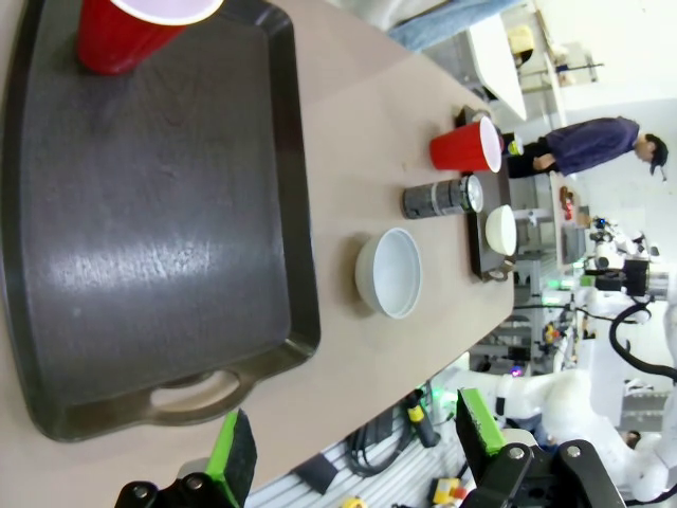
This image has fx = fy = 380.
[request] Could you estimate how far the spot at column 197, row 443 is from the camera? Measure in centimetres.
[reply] 31.8
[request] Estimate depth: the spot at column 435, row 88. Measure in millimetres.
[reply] 648
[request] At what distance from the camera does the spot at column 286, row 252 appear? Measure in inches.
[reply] 15.6
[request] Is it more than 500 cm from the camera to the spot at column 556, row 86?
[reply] nope
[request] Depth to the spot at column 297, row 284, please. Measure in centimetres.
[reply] 39.6
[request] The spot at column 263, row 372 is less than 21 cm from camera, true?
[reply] nope
